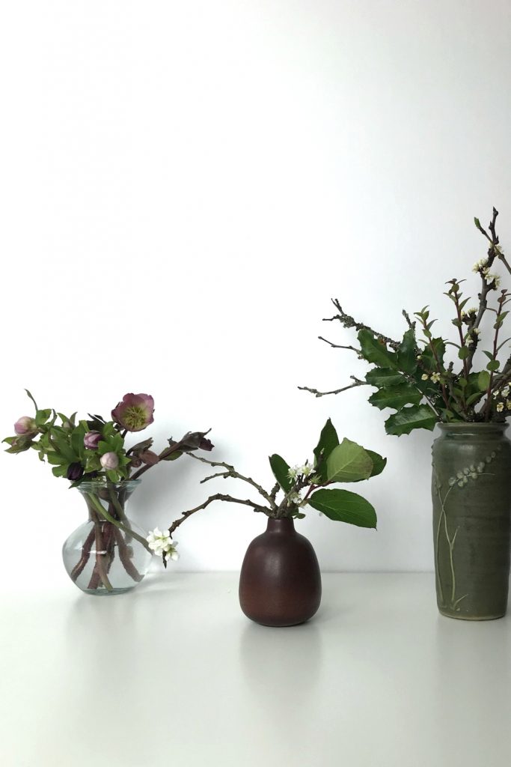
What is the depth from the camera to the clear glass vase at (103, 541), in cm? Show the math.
Opposite edges: (106, 483), (106, 595)
True size across the line of sight ≈ 16.5 cm
Size in the image = 595 - 483 = 112 px
Focal length ≈ 710 px
Distance = focal length · true size / size in the image = 710 · 16.5 / 112 = 104.6 cm
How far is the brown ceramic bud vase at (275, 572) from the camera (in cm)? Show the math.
Opposite edges: (281, 518), (281, 627)
True size across the line of sight ≈ 13.7 cm
Size in the image = 627 - 518 = 109 px
Distance = focal length · true size / size in the image = 710 · 13.7 / 109 = 89.2 cm
